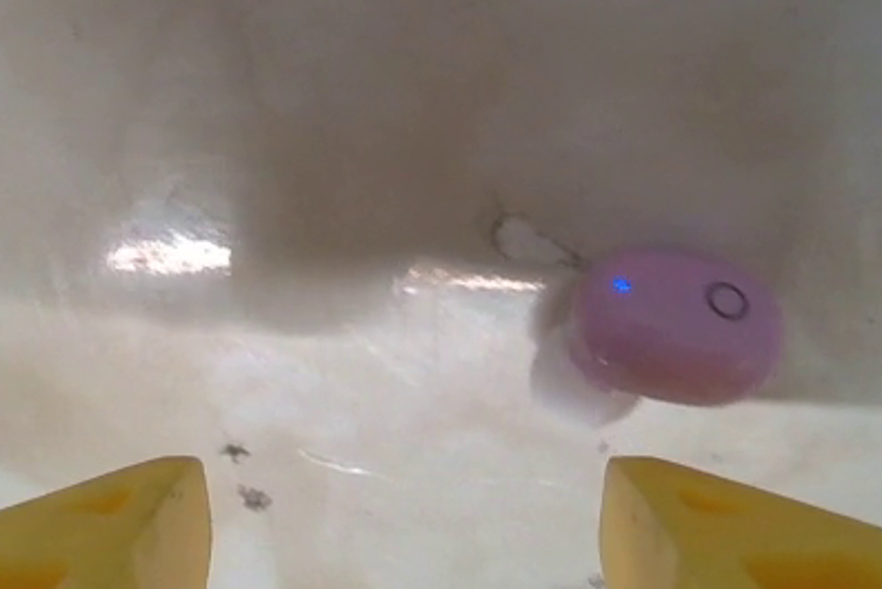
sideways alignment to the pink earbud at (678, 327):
right by 29 millimeters
